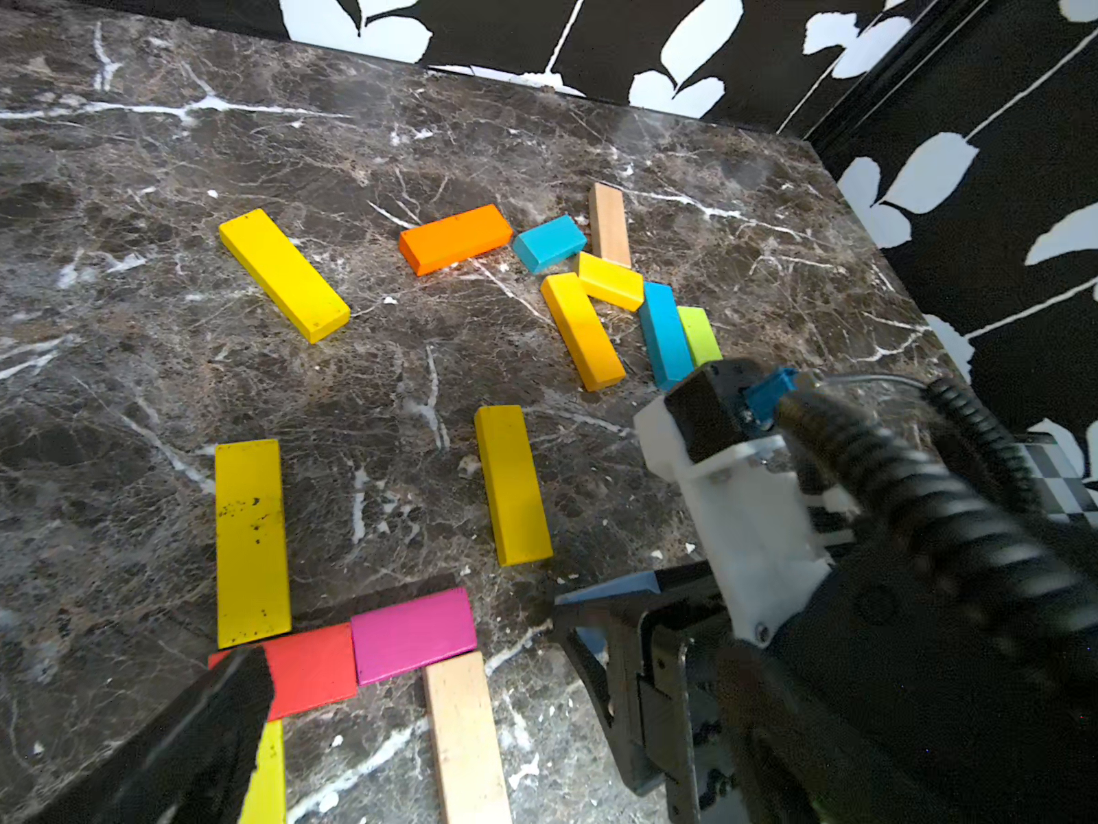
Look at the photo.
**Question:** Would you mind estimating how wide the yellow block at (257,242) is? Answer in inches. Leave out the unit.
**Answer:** 1.3

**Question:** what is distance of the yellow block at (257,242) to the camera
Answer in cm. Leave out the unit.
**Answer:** 29.1

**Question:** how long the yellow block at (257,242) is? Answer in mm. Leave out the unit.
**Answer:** 93

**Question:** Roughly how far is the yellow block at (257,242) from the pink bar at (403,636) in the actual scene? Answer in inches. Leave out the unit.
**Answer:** 9.3

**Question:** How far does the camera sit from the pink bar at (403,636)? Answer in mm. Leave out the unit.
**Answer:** 226

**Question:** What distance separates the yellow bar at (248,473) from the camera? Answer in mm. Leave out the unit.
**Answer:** 234

